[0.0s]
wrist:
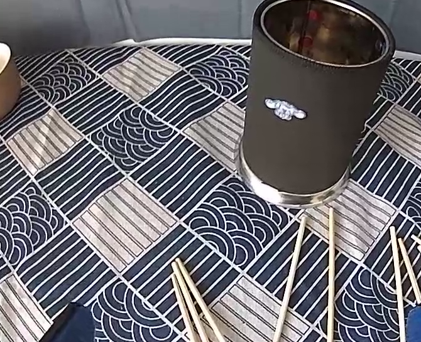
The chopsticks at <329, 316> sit 28.9 cm from the camera.
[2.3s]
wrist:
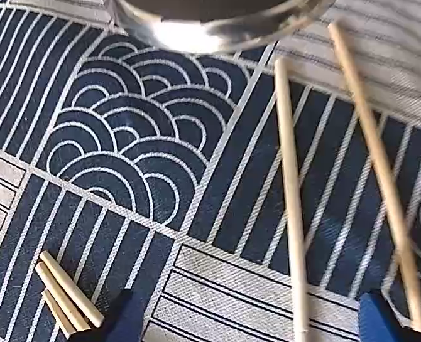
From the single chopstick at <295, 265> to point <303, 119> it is 5.4 cm.
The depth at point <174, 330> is 12.8 cm.
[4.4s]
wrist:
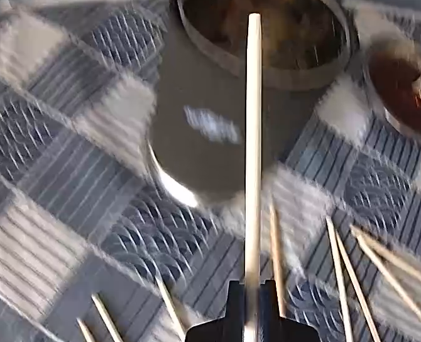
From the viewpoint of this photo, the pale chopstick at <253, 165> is 13.2 cm away.
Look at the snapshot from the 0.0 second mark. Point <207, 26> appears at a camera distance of 48.2 cm.
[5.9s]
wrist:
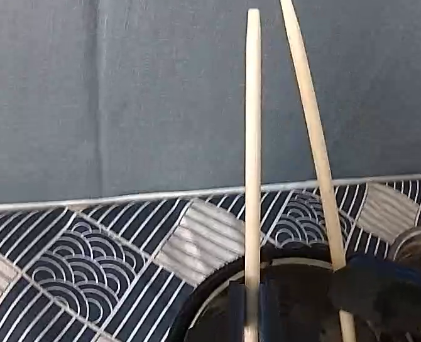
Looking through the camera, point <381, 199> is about 40.2 cm away.
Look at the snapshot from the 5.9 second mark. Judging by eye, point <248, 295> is 11.8 cm from the camera.
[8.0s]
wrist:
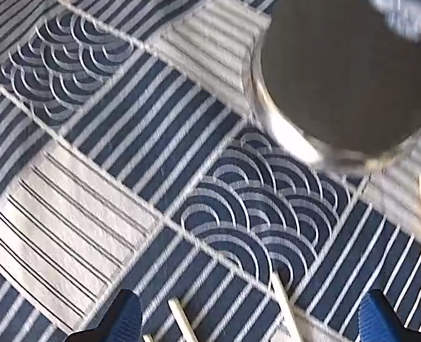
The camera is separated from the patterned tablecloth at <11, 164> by 19.2 cm.
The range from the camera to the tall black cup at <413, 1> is 10.0 cm.
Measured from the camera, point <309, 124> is 19.0 cm away.
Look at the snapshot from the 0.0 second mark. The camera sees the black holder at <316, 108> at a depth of 26.0 cm.
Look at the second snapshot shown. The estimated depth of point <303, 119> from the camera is 14.1 cm.
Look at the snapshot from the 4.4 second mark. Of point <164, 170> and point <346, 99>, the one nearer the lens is point <164, 170>.
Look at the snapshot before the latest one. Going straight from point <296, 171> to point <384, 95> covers 11.2 cm.
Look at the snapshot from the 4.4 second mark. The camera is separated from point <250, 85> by 13.8 cm.
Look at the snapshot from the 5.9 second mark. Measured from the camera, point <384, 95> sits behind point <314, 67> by 4.0 cm.
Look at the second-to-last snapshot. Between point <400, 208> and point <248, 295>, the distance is 35.1 cm.
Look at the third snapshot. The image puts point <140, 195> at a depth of 30.4 cm.
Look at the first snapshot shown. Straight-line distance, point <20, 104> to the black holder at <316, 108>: 36.6 cm.
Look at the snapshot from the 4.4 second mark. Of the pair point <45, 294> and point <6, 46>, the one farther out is point <6, 46>.
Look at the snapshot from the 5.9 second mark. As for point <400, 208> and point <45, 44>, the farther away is point <400, 208>.
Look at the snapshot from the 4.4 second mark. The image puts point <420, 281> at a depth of 31.9 cm.
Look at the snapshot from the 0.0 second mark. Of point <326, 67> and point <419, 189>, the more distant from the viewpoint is point <419, 189>.
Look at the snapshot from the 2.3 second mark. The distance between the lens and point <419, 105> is 13.5 cm.
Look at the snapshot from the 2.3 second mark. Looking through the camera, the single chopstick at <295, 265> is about 12.6 cm away.
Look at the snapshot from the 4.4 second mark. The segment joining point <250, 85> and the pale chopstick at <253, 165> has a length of 3.0 cm.
